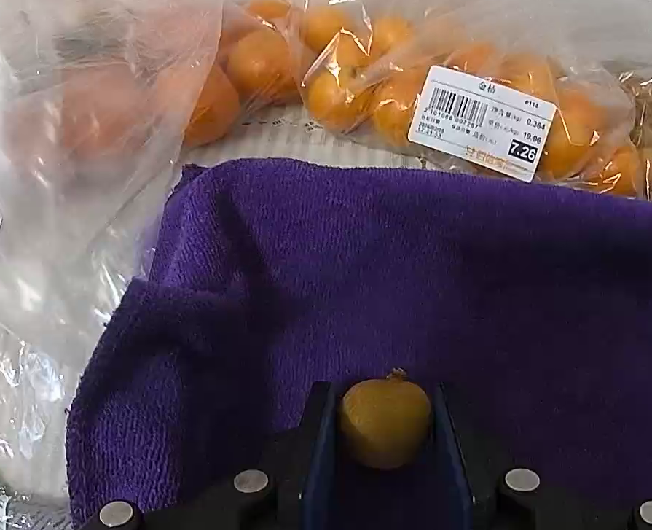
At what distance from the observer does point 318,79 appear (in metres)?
0.190

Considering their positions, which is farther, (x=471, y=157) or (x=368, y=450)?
(x=471, y=157)

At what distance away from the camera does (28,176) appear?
0.436 ft

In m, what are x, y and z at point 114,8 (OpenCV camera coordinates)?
(-0.096, -0.111, 0.157)

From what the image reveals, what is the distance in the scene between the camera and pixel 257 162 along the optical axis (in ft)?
0.461

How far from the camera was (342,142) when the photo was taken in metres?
0.202

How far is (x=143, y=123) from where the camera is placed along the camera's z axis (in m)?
0.145

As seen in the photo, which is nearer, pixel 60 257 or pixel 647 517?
pixel 647 517

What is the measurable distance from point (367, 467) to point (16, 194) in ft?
0.496

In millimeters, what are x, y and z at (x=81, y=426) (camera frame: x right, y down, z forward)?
(-58, 36, 88)

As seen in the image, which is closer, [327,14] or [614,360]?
[614,360]

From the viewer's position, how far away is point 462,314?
14.6cm

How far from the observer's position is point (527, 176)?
173 millimetres

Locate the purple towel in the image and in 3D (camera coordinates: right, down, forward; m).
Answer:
[464, 286], at (0.047, 0.007, 0.149)

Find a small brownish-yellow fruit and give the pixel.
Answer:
[384,421]

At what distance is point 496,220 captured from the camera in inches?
5.61

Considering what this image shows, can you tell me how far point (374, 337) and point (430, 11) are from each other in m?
0.147

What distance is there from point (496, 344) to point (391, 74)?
4.76 inches

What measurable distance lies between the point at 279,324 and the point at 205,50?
0.357ft
